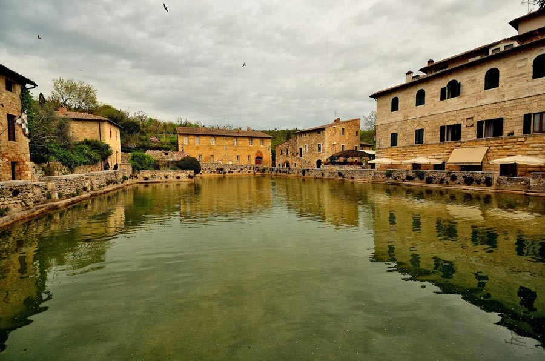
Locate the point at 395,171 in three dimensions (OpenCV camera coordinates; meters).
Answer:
(11.68, -0.83, 25.19)

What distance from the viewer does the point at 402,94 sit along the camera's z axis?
2856 centimetres

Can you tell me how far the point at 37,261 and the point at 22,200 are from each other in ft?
22.4

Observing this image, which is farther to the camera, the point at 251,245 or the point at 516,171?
the point at 516,171

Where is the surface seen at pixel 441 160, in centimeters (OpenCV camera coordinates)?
(1565, -188, 2458)

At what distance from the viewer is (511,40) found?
21.2 m

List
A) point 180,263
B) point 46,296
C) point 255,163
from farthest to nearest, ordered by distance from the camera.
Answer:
1. point 255,163
2. point 180,263
3. point 46,296

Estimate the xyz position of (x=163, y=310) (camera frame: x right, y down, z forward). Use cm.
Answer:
(-170, 203, 415)

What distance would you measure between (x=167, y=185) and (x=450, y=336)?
27666mm

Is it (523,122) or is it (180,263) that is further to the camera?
(523,122)

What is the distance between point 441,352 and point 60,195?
674 inches

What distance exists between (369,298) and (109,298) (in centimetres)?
441

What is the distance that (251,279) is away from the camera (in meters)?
5.20

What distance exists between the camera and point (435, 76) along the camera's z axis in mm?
25094

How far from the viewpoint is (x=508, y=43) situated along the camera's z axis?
840 inches

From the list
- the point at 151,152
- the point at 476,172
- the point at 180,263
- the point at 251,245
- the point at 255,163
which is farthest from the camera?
the point at 255,163

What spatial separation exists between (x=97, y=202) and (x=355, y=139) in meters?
37.9

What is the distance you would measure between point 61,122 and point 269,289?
92.9ft

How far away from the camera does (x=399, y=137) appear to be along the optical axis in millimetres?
28891

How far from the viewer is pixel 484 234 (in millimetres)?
7898

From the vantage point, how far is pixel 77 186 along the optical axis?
52.3ft

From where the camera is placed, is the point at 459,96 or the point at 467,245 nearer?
the point at 467,245

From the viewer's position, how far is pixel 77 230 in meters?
9.05
